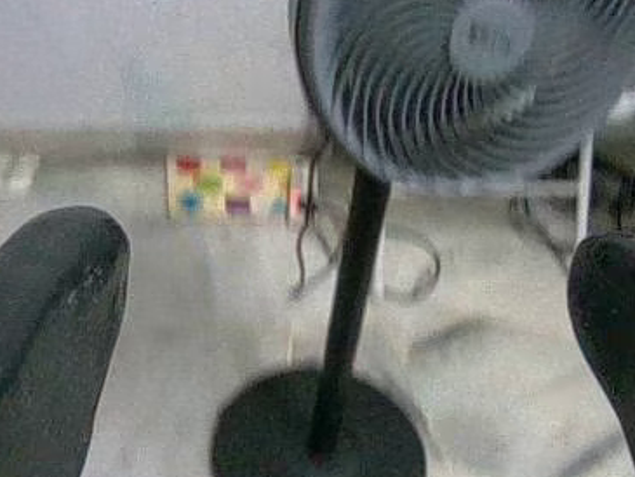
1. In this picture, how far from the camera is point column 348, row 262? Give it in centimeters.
The camera is 75.2 cm from point column 348, row 262.
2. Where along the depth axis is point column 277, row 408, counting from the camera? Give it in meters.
It's 0.997 m away.
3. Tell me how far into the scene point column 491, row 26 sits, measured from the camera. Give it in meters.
About 0.486 m.
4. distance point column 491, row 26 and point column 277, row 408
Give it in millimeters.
Roughly 664 mm in a straight line.
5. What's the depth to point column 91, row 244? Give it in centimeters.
That's 8.7 cm.
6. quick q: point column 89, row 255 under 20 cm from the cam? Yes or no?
Yes.
